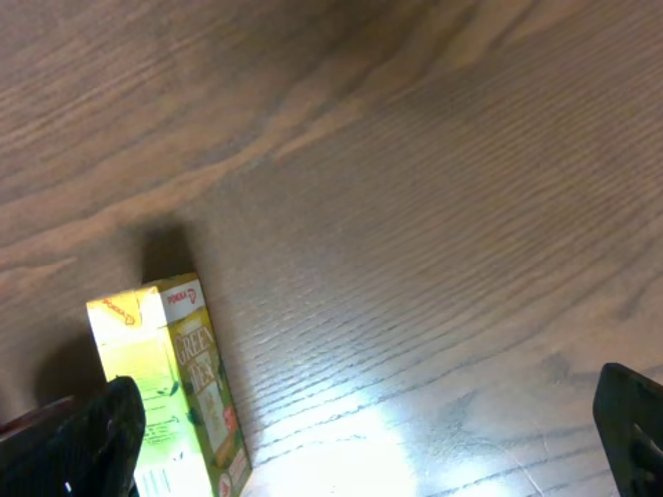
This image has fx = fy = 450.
How far does the camera sit from the point at 596,140?
25.3 cm.

Find the depth of the point at 120,95.
It's roughly 27.8 cm from the lens.

From the camera's point of view, is the point at 212,231 more than 20 cm away?
yes

camera to the point at 537,113 distance pls
The point at 537,113 sits about 25.5 cm away.

What's the range from the camera to the point at 25,298?
The depth is 29.2 cm.

In this picture, how far from the camera is the point at 141,327?
Looks like 22.8 cm.

Depth estimate for the point at 228,32, please.
The point at 228,32 sits about 27.0 cm away.

